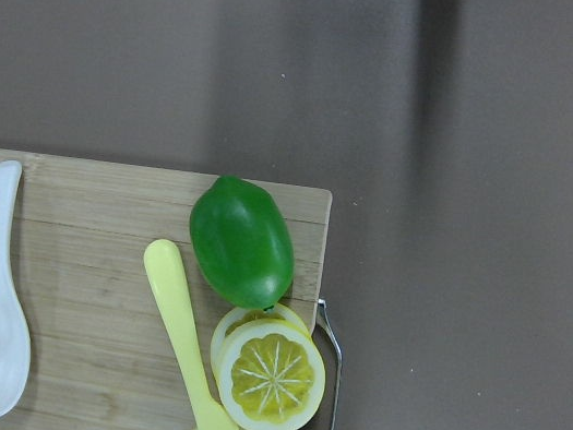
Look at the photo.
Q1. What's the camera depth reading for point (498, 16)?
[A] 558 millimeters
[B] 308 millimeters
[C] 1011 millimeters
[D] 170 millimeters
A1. [B]

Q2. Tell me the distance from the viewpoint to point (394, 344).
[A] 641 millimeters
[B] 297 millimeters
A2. [B]

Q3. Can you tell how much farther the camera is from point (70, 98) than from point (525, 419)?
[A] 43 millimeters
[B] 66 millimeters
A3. [A]

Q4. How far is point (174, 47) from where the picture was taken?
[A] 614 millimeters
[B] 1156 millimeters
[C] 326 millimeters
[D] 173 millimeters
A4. [C]

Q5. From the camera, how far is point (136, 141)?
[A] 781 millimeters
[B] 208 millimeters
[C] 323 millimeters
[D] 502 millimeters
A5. [C]

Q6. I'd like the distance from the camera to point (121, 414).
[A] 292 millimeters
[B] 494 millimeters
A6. [A]

